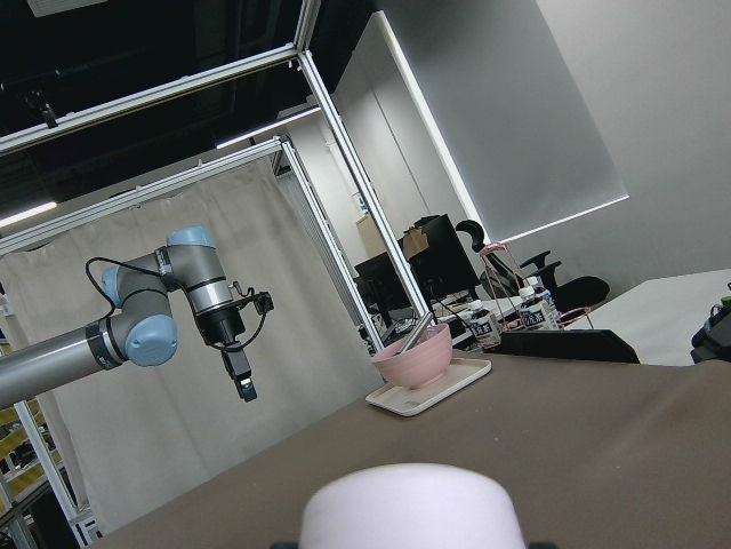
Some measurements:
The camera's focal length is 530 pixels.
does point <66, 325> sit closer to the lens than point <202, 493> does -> No.
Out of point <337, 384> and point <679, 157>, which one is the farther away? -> Point <679, 157>.
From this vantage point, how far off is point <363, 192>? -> 4.7 ft.
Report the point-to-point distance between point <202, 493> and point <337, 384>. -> 2.7 ft.
